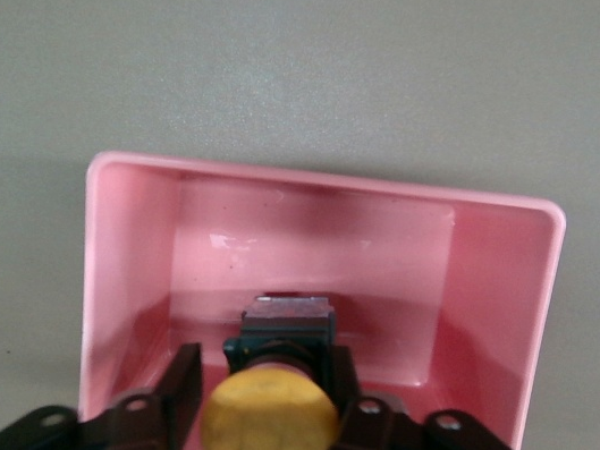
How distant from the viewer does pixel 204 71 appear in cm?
19.2

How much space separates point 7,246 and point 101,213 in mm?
109

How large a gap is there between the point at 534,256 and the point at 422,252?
6.7 cm

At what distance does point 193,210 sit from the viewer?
201mm

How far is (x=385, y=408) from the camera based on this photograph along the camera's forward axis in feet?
0.383

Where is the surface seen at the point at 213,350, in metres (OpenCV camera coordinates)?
(-0.041, 0.060, 0.212)

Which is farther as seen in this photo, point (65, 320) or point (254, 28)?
point (65, 320)

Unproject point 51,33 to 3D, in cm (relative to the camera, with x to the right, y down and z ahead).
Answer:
(-11.0, -8.5, 19.0)

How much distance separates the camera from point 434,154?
0.199 m

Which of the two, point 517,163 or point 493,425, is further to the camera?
point 517,163

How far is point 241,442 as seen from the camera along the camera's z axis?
0.114 meters

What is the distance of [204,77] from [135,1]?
44 millimetres

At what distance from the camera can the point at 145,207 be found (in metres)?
0.164

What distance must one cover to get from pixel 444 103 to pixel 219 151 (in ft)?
0.339

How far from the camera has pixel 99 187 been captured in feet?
0.417

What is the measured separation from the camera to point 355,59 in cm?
19.2

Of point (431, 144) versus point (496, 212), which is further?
point (431, 144)
